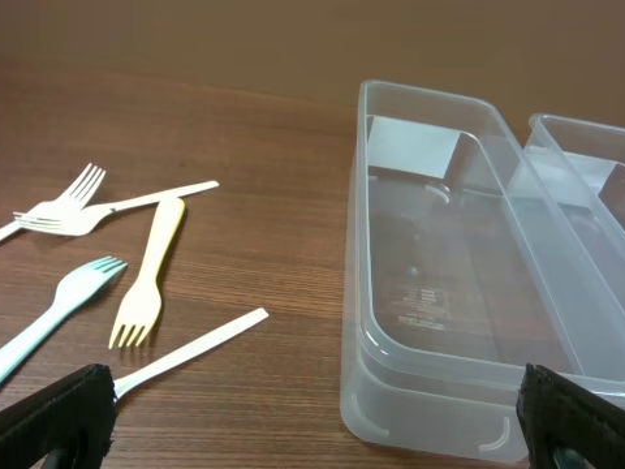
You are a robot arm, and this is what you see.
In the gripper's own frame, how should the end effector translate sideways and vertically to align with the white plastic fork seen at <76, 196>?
Left 8.1 inches and down 2.2 inches
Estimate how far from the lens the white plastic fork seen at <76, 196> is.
14.1 inches
